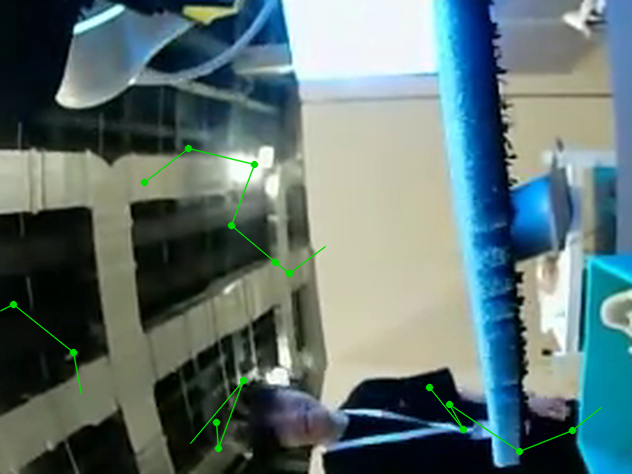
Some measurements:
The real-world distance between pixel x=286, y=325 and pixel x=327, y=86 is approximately 14.7 ft.
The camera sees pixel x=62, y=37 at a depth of 0.8 ft.
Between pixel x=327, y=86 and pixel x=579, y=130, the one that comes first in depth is pixel x=579, y=130.
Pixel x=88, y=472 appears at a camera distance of 11.5 ft.
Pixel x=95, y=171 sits 12.6 ft from the camera.
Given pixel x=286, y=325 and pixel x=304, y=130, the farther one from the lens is pixel x=286, y=325.
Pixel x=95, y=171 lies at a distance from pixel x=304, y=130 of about 7.5 ft.
